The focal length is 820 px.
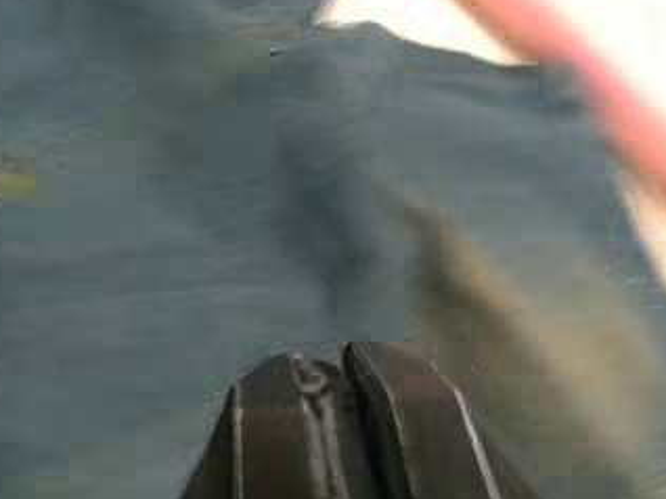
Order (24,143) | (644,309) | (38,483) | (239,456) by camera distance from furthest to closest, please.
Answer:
(644,309) → (24,143) → (38,483) → (239,456)

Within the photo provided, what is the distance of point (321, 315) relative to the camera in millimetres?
222

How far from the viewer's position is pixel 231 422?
2.78 inches

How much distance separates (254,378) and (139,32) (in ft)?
0.658

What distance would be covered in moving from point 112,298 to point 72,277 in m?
0.011

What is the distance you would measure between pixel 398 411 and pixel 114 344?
130 mm

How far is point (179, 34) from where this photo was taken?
260 millimetres

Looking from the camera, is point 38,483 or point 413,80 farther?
point 413,80

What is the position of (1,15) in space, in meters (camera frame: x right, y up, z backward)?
(-0.094, 0.066, -0.234)

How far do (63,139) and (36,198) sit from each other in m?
0.023

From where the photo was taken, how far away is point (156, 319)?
199mm

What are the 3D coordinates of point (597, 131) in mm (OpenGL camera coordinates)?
(122, 54, -398)

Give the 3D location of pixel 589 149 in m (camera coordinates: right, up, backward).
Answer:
(0.114, 0.044, -0.383)

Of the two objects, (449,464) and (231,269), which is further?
(231,269)

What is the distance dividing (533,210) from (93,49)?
0.172m

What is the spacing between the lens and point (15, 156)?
8.24 inches

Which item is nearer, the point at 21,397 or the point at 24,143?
the point at 21,397

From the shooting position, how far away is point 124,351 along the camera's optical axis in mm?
189

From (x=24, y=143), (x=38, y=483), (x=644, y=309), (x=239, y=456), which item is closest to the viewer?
(x=239, y=456)

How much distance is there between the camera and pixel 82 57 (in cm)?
24.1

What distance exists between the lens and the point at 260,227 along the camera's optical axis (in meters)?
0.232

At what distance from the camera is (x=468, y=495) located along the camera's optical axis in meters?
0.065

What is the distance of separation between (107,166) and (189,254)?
0.034 metres
